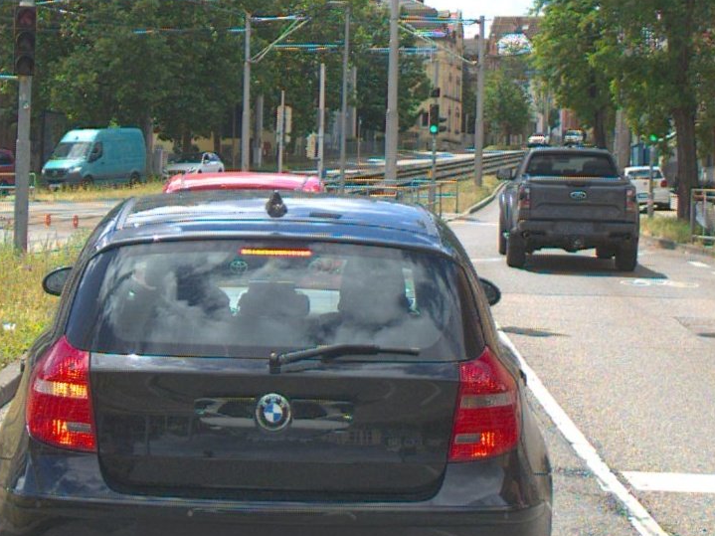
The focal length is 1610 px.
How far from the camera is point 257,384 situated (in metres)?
4.28

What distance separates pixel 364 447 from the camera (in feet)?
14.3

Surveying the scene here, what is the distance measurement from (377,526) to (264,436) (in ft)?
1.25

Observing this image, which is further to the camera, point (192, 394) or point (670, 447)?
point (670, 447)

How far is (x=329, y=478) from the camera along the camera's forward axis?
433 centimetres

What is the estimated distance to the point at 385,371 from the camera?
4.44m

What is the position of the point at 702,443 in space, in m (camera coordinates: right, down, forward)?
(1.99, 0.96, 9.62)

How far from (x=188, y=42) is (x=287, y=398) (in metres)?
70.6

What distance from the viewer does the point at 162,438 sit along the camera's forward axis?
4.44 meters

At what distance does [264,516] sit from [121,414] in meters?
0.51

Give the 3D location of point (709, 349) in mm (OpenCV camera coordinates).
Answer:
(3087, 678, 14587)

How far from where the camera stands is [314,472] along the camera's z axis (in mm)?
4368

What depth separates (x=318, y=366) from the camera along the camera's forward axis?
4511mm

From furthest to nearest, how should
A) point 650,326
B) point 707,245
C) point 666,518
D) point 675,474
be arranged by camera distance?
1. point 707,245
2. point 650,326
3. point 675,474
4. point 666,518

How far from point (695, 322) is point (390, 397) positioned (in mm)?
13194

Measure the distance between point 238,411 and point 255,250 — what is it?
455mm

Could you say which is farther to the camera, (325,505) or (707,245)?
(707,245)

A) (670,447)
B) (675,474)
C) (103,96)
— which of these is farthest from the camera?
(103,96)

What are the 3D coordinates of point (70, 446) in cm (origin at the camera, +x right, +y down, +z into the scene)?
(-81, 48, 449)

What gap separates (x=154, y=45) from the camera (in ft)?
228

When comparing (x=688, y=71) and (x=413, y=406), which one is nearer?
(x=413, y=406)

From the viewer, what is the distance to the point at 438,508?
4324 mm

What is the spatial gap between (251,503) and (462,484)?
577 millimetres
